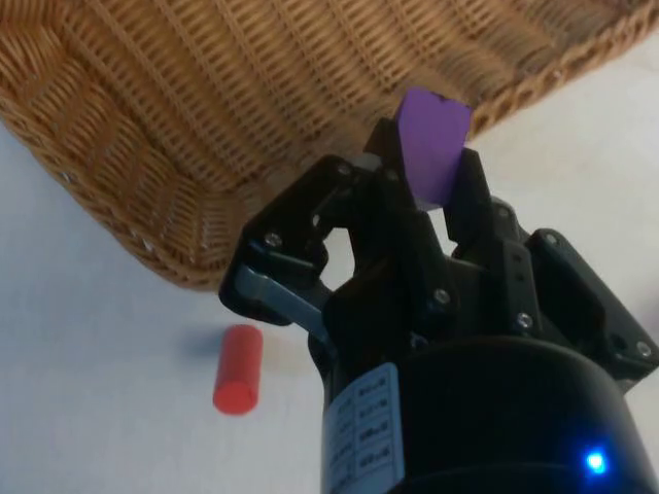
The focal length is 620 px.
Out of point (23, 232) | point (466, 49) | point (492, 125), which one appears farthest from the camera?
point (23, 232)

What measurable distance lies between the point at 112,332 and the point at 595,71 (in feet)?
1.16

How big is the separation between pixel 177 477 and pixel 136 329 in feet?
0.50

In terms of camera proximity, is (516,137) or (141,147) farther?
(516,137)

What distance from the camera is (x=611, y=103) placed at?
1.223 feet

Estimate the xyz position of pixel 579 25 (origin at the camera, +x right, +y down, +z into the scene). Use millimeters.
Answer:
(118, -111, 302)

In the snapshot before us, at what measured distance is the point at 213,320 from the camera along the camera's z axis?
44.0 cm

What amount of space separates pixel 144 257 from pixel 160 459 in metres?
0.24

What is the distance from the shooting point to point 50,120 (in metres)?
0.31

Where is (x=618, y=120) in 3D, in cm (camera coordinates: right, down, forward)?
(17.1, -8.2, 37.8)

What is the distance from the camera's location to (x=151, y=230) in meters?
0.34

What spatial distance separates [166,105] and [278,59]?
0.07 metres

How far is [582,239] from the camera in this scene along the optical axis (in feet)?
1.37

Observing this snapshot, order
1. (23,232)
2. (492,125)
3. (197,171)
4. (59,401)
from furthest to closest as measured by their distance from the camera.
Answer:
(59,401)
(23,232)
(197,171)
(492,125)

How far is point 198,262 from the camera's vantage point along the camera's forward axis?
1.135 feet

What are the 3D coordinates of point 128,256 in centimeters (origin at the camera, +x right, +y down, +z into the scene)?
(-13.3, -0.1, 41.0)

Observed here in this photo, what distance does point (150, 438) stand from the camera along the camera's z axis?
0.50 metres

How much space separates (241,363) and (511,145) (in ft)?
0.72

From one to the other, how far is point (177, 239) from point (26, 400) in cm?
22.4

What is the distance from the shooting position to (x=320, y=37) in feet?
1.10

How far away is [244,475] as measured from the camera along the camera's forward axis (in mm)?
522

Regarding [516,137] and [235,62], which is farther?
[516,137]

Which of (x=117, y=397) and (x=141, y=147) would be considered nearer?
(x=141, y=147)
